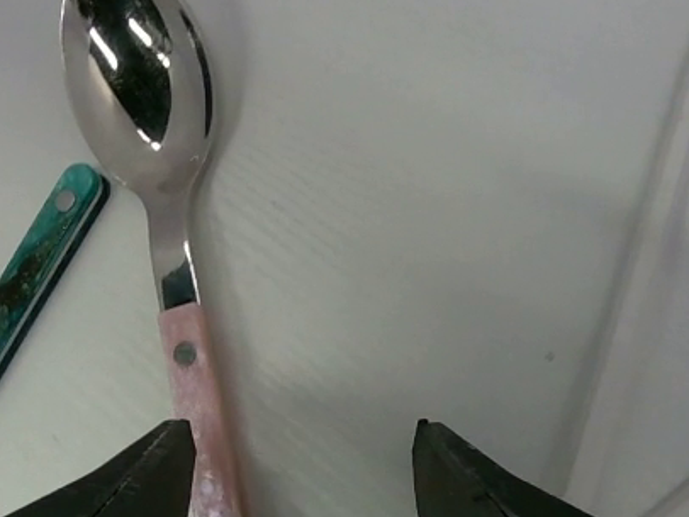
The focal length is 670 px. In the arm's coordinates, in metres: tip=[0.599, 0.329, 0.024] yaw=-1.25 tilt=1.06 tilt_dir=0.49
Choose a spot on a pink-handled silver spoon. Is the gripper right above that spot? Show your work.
Pink-handled silver spoon: at (207, 500)
Where the gripper would land: (313, 438)
Offset right in the image ≈ -0.026 m
Offset up in the image ≈ -0.015 m
Image right, in the arm's axes = (cos(yaw), sin(yaw)) = (cos(-1.25), sin(-1.25)) = (0.315, -0.949)
Image up, in the arm's axes = (-sin(yaw), cos(yaw)) = (0.949, 0.315)
Move = offset right × image right + offset up × image up = -0.026 × (0.315, -0.949) + (-0.015) × (0.949, 0.315) = (-0.022, 0.020) m
Goal = tip + move = (0.599, 0.329) + (-0.022, 0.020) = (0.577, 0.349) m
Distance to move = √((-0.022)² + 0.020²) = 0.030 m
Lined up (within 0.02 m)? 0.030 ≥ 0.02, so no
